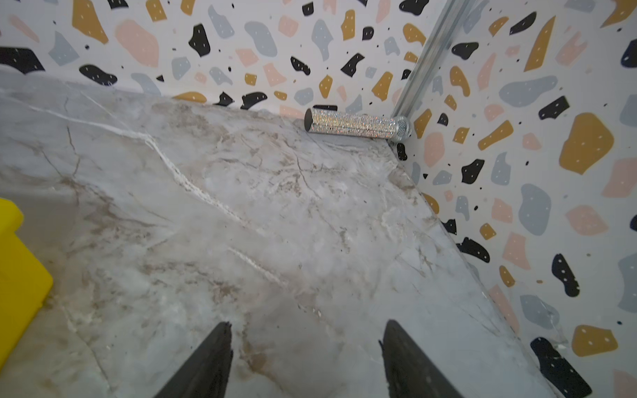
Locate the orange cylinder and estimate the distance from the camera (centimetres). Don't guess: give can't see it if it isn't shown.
can't see it
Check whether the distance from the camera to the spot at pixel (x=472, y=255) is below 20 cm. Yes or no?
No.
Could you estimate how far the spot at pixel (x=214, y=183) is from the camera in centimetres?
28.2 cm.
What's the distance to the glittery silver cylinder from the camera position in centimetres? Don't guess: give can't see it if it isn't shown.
43.7 cm.
